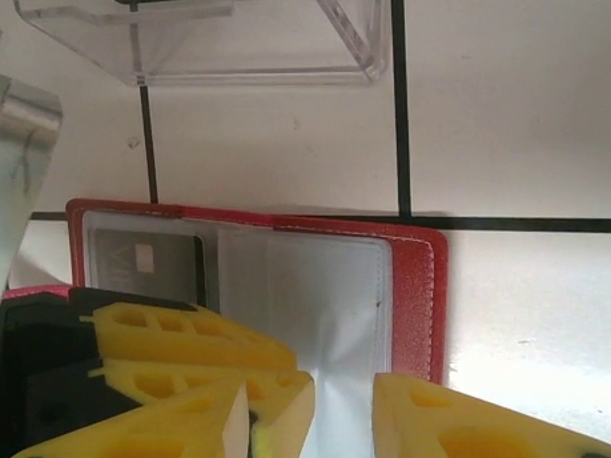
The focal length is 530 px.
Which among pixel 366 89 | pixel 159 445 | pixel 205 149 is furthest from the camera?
pixel 205 149

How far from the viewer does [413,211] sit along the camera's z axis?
0.162 meters

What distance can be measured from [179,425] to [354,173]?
0.361 ft

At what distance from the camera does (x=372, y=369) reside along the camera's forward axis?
17.6cm

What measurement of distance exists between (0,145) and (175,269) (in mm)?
122

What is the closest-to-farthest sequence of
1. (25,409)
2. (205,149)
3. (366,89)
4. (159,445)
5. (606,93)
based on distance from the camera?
(159,445)
(25,409)
(606,93)
(366,89)
(205,149)

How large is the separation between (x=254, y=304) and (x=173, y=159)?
6.3 cm

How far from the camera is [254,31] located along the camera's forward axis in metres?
0.173

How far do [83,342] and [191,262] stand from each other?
71mm

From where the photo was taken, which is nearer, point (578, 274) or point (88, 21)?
point (578, 274)

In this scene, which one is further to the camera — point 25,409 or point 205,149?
point 205,149

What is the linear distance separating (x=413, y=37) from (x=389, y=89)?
1.6 centimetres

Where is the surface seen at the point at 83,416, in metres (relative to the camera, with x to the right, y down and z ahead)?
(-0.045, 0.038, 0.107)

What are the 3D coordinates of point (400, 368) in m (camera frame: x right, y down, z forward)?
(0.031, 0.045, 0.172)

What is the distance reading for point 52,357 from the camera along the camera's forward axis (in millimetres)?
132

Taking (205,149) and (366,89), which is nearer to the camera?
(366,89)

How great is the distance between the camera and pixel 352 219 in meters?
0.171

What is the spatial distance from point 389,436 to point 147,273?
0.156m

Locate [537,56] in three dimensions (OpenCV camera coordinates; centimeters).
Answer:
(6.2, -4.6, 14.0)

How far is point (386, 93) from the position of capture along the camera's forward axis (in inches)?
6.26

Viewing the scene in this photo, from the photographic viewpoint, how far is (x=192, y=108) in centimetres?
19.0

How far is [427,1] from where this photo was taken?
14.9cm

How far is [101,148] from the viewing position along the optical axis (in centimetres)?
21.3
